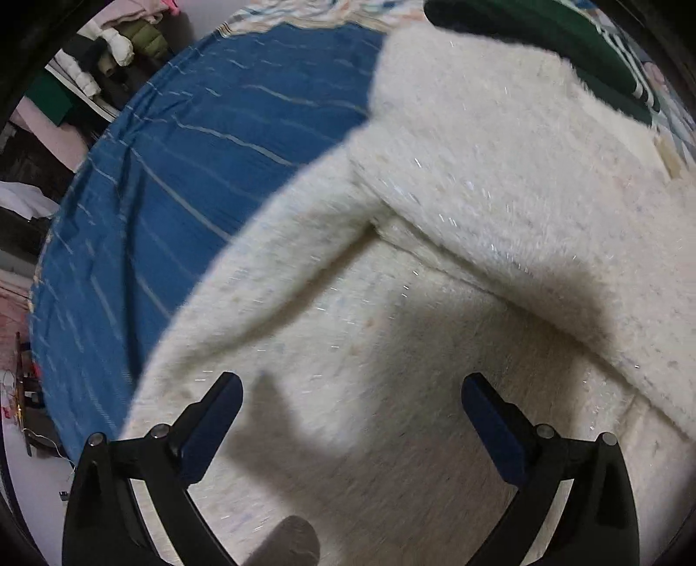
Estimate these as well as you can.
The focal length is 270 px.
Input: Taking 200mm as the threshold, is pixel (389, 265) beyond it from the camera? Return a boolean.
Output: false
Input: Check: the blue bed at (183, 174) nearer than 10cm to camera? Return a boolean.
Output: false
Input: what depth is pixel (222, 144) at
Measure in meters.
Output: about 0.193m
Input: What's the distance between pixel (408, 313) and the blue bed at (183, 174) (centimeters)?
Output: about 22.9cm
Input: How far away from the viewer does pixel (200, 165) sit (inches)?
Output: about 7.5in
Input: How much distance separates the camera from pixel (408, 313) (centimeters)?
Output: about 12.2cm
